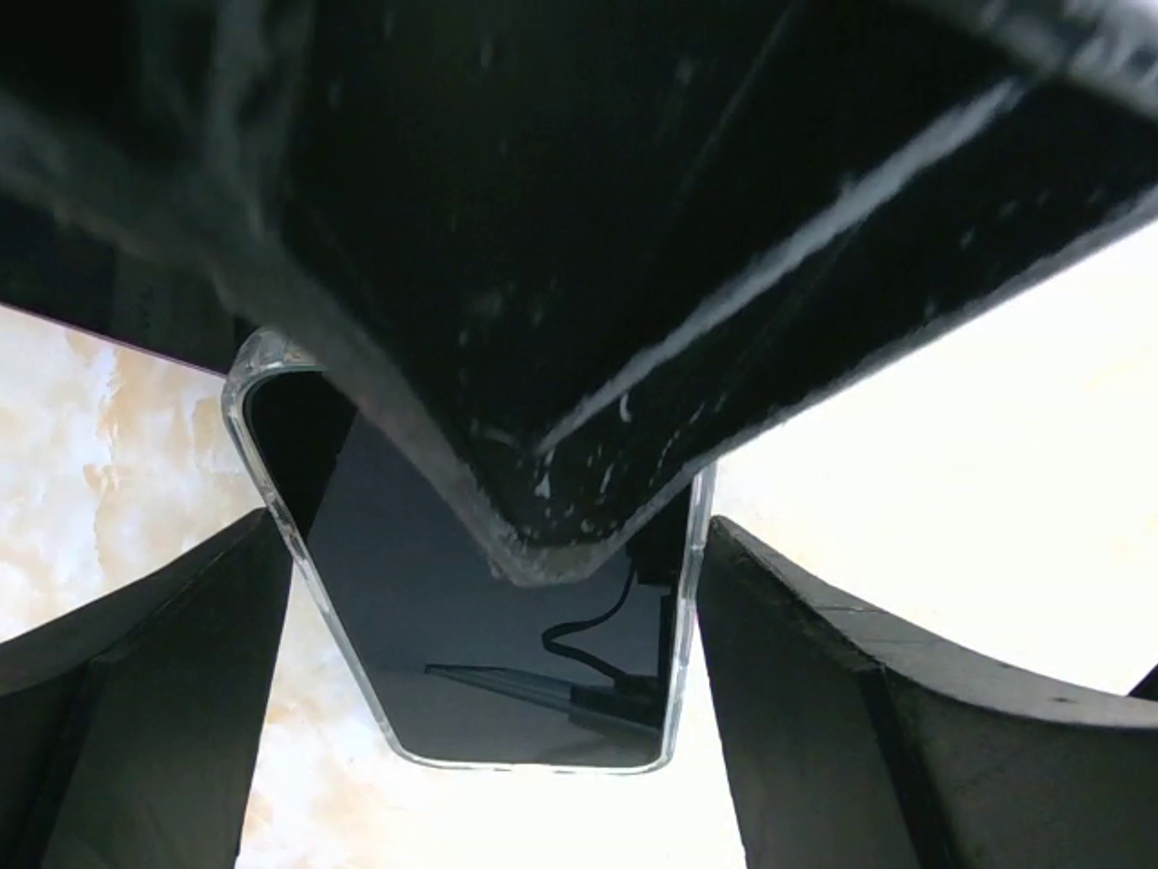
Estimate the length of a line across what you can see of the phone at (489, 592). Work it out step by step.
True size ~ 8.4 cm
Edges: (278, 525), (687, 656)
Size in the image = sqrt((687 - 278)**2 + (656 - 525)**2) = 429 px
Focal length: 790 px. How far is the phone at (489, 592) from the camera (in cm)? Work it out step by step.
Depth = focal length * true size / size in the image = 790 * 8.4 / 429 = 15.5 cm
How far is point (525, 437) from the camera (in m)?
0.071
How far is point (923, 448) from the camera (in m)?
0.193
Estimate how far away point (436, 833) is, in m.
0.235
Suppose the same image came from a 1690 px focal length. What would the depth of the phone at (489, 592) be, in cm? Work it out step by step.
Depth = focal length * true size / size in the image = 1690 * 8.4 / 429 = 33.1 cm
